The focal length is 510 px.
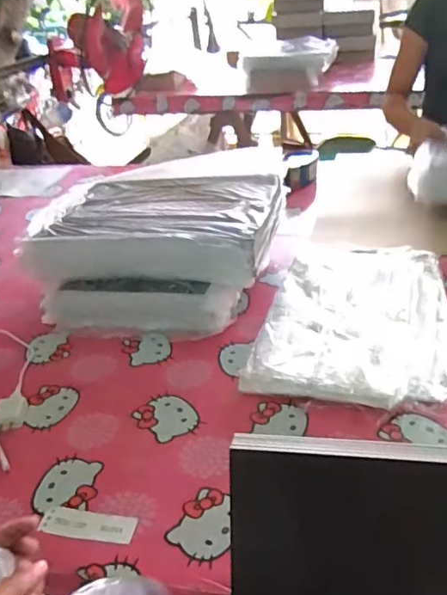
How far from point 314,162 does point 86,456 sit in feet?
3.150

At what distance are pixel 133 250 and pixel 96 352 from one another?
6.63 inches

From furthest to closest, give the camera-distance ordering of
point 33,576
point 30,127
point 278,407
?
point 30,127
point 278,407
point 33,576

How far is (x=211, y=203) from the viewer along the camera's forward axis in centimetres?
90.8

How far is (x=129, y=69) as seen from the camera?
81.67 inches

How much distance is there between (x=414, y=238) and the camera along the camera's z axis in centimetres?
107.2

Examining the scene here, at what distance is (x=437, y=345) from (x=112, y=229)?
1.768 feet

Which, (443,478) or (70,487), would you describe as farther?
(70,487)

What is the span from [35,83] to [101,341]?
1542 millimetres

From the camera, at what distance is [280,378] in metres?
0.670

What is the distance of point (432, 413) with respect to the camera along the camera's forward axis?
24.03 inches

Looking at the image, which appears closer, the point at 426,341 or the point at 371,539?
the point at 371,539

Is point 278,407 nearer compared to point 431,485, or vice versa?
point 431,485

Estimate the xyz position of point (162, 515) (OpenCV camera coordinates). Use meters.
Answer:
(-0.066, 0.237, 0.546)

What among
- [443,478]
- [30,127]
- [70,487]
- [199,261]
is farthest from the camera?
[30,127]

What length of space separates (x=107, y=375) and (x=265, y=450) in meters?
0.391

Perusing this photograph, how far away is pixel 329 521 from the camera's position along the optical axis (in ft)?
1.330

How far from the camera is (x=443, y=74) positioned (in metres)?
1.373

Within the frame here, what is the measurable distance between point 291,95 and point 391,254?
1.581 meters

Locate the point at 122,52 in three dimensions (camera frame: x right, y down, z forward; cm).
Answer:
(-37.2, -91.0, 203.3)

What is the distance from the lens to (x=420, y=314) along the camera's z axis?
742mm

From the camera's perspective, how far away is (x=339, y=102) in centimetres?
215.7

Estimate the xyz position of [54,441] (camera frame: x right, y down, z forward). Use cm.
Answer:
(-21.4, 18.5, 65.9)
